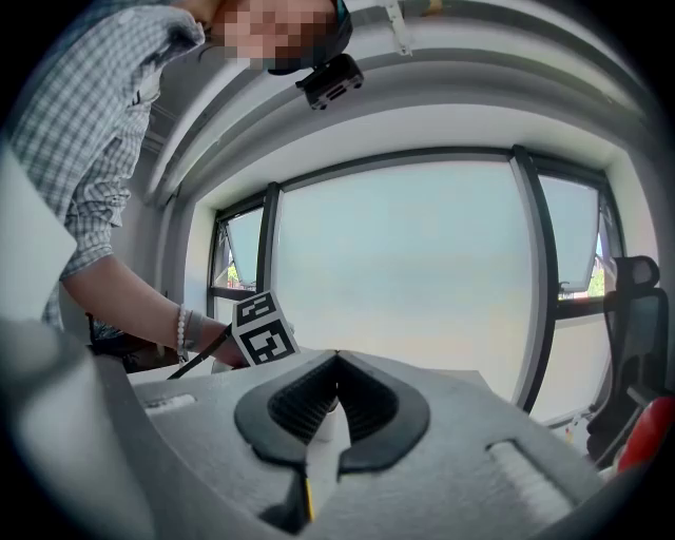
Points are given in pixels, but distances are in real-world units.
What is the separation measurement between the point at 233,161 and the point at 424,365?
1853 mm

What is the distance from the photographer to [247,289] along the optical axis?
1.19 meters

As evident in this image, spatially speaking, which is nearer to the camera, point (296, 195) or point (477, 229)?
point (477, 229)

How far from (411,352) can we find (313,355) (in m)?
0.84

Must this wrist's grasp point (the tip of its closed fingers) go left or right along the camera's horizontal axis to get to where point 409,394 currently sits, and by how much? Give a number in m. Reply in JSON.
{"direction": "right", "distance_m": 0.039}

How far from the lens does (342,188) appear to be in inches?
37.84

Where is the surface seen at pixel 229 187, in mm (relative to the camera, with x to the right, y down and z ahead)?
(-906, -669, 1066)

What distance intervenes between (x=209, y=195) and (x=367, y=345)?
1764mm

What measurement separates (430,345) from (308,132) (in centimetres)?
125.7

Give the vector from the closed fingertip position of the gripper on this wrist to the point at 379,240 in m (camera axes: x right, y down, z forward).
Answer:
(0.219, -0.206, 0.741)

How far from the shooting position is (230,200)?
128.6cm

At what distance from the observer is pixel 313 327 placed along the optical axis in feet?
3.19

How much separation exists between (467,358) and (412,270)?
0.54m

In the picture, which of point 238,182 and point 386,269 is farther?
point 238,182

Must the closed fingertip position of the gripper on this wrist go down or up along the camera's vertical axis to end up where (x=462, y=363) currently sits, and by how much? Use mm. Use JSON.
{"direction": "down", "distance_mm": 425}

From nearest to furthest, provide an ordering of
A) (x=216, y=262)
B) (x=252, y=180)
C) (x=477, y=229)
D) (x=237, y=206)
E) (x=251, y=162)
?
1. (x=477, y=229)
2. (x=251, y=162)
3. (x=252, y=180)
4. (x=237, y=206)
5. (x=216, y=262)

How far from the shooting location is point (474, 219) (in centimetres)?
65.3

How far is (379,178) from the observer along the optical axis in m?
0.87

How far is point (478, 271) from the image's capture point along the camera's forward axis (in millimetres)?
635

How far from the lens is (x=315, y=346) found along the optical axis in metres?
0.96

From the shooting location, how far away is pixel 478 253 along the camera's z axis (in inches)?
25.15

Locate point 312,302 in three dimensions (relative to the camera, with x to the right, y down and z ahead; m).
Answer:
(-0.174, 0.210, 0.986)

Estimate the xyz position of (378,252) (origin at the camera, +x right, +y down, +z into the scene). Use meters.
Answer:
(0.205, -0.089, 0.846)

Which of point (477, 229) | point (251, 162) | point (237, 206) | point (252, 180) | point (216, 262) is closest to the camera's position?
point (477, 229)

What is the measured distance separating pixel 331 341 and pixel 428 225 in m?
0.85

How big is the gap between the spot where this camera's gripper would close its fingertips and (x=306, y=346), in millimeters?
1014
